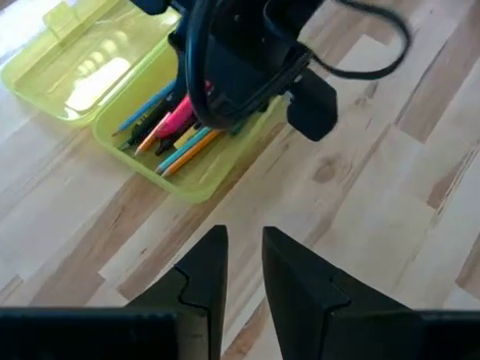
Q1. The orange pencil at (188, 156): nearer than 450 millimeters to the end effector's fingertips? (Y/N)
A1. Y

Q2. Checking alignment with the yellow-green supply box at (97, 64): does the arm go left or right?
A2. left

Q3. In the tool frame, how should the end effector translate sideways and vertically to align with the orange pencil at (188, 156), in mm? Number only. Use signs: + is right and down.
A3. (-43, 32)

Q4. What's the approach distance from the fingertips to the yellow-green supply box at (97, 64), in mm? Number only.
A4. 321

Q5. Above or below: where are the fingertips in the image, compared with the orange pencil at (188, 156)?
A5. below

